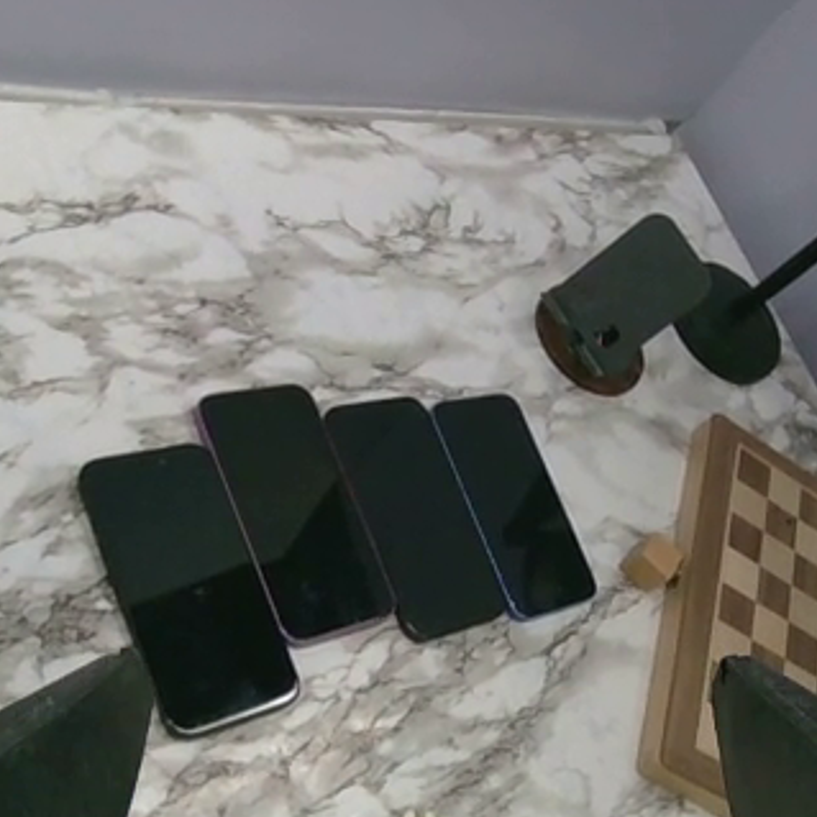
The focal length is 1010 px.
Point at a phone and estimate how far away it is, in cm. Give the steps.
Pixel: (175, 557)
Endpoints: (137, 454), (238, 720)
Size in pixels = √((238 - 137)² + (720 - 454)²) = 285 px
Physical size ≈ 14.4 cm
Distance from the camera = focal length × physical size / size in pixels = 1010 × 14.4 / 285 = 51.0 cm
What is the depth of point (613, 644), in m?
0.63
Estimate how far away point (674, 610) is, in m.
0.65
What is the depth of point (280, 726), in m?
0.50
